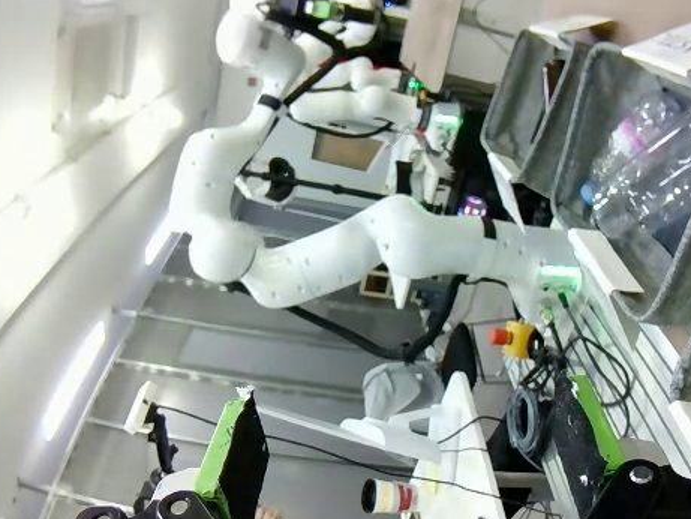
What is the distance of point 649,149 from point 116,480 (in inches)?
128.77

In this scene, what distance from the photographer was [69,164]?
8.943 feet

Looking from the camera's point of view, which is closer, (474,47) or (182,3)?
(474,47)

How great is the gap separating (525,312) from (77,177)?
2670 millimetres

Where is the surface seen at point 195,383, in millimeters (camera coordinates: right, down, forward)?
(-1077, 873, 3744)

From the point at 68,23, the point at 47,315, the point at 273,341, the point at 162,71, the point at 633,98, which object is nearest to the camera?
the point at 633,98

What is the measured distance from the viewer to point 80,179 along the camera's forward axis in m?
2.883

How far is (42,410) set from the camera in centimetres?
277.0

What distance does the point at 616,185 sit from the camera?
0.554m

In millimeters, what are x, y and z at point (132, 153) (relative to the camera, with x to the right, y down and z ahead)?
(-1490, -736, 3584)

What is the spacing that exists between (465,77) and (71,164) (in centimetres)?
212.3

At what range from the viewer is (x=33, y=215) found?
2.444 m

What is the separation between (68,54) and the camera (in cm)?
248.3

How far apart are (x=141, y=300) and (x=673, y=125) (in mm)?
4198

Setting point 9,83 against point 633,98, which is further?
point 9,83

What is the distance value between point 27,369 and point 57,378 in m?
0.360

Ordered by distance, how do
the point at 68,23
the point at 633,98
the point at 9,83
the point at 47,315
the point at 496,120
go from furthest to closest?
1. the point at 47,315
2. the point at 68,23
3. the point at 9,83
4. the point at 496,120
5. the point at 633,98

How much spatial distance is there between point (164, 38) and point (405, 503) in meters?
3.706

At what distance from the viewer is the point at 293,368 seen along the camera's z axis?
4.116 meters

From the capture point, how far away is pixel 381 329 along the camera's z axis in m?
4.556

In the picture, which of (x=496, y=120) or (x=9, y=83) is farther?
(x=9, y=83)

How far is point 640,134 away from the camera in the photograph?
20.73 inches

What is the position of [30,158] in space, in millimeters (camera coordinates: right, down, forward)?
(-1539, -494, 2335)
